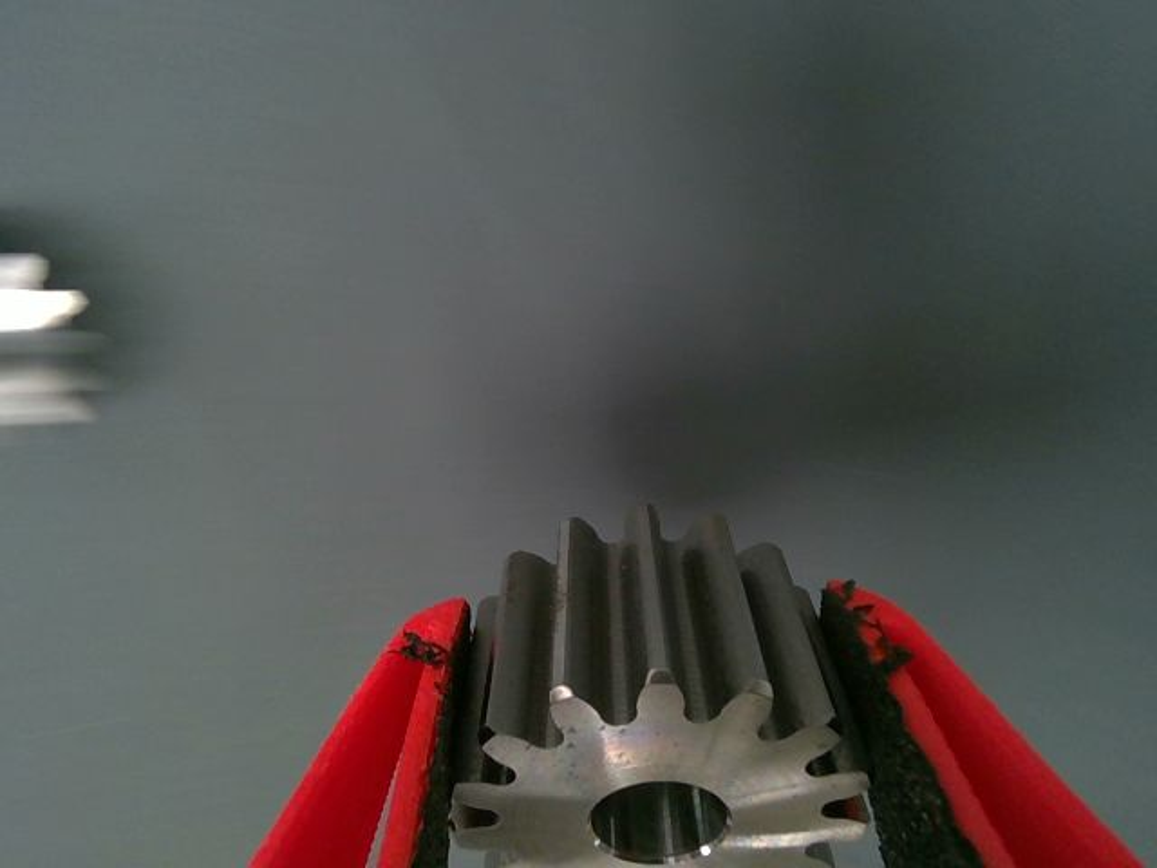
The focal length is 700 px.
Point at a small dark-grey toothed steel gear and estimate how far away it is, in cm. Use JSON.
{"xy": [648, 722], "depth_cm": 7.4}
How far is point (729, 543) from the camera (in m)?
0.090
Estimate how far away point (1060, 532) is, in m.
0.182
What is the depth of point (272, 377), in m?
0.149
